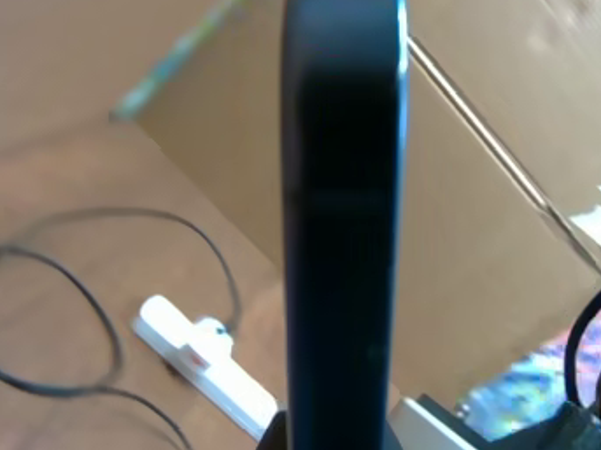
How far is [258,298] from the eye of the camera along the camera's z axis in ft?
3.063

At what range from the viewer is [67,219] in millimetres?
719

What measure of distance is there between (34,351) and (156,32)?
1.600 ft

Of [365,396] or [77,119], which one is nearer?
[365,396]

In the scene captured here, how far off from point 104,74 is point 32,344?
409 millimetres

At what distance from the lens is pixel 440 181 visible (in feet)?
3.231

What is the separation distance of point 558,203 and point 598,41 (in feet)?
0.892

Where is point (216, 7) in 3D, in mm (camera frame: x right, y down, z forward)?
(-135, -355, 954)

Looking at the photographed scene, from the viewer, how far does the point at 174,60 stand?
100.3 centimetres

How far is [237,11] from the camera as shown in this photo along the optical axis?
97.7 cm

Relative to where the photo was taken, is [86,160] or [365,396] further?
[86,160]

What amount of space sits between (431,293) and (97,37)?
0.688 m

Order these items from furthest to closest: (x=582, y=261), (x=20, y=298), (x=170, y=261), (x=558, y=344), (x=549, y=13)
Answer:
(x=558, y=344), (x=582, y=261), (x=549, y=13), (x=170, y=261), (x=20, y=298)

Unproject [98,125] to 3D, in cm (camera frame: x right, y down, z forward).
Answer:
(-31.6, -15.7, 93.1)

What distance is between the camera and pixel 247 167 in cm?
103.6

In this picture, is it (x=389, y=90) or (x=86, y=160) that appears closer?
(x=389, y=90)

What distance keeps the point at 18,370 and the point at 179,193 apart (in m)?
0.487

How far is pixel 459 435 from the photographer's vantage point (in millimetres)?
168

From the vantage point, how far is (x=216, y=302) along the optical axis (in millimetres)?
838

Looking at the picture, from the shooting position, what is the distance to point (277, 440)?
0.081 meters

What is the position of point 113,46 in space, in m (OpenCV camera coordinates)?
(-0.237, -0.228, 0.752)

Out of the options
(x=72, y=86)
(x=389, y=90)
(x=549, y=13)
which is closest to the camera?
(x=389, y=90)

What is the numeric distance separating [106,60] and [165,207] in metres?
0.238
